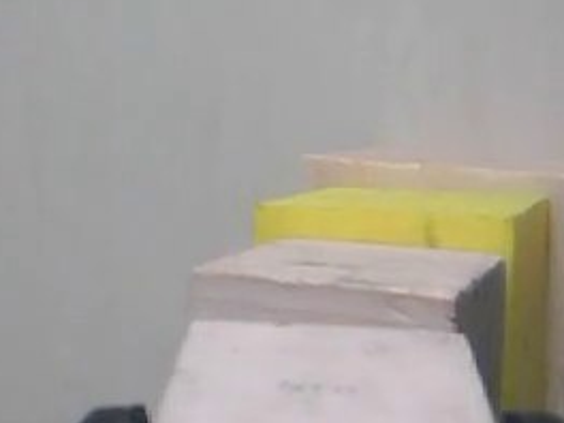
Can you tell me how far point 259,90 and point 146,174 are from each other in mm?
56

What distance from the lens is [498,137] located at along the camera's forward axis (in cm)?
35.3

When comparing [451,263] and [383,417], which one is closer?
[383,417]

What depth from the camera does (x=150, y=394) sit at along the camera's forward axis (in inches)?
16.14

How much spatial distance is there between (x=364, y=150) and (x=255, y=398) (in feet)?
0.836

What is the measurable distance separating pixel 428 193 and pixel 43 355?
8.41 inches

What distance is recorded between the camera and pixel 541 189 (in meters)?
0.275

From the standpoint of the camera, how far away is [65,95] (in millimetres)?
411

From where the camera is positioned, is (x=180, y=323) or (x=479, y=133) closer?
(x=479, y=133)

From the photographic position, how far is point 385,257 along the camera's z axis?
20.8 cm

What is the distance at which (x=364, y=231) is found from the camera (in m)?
0.227

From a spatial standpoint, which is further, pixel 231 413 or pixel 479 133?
pixel 479 133

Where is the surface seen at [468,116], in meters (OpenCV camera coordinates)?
(0.064, -0.032, 0.356)

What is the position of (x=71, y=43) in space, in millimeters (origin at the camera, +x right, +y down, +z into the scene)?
(-81, -64, 408)

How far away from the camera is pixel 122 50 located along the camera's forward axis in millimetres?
400

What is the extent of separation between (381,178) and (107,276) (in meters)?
0.159

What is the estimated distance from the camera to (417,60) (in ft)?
1.182

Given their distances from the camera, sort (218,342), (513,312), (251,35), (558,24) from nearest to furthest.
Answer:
(218,342) → (513,312) → (558,24) → (251,35)

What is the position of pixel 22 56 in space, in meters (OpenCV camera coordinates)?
(-0.101, -0.061, 0.416)

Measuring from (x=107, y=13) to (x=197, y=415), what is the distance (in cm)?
30.7

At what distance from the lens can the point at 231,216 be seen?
1.281ft

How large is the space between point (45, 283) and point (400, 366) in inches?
12.21

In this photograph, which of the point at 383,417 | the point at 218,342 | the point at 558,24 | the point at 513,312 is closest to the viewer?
the point at 383,417
